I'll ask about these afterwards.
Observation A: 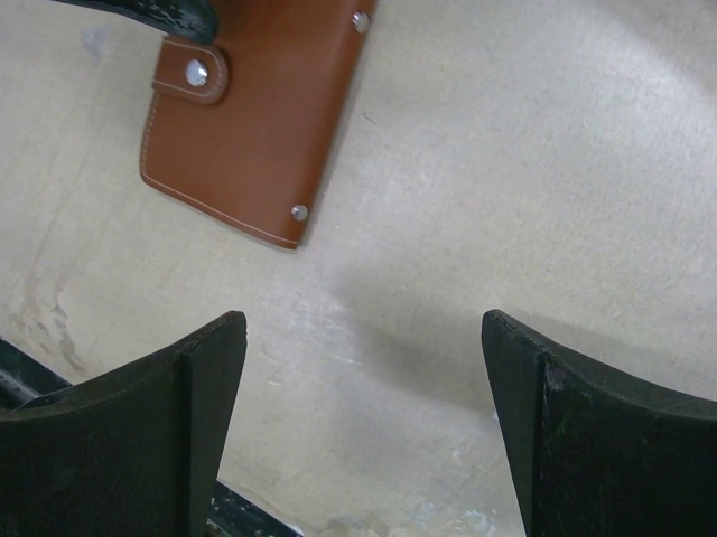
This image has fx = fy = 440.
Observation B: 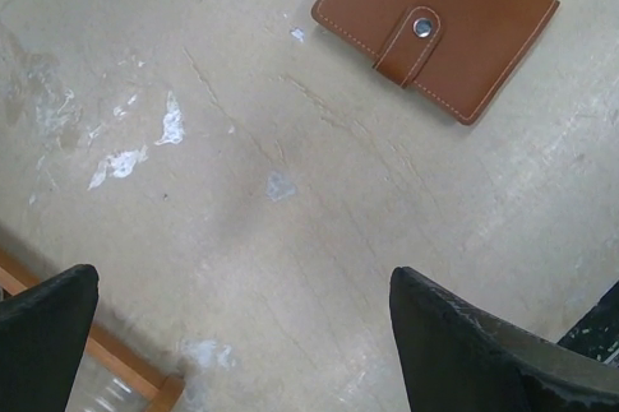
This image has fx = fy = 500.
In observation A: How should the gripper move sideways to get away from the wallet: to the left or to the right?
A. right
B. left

A

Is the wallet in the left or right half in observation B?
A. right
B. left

A

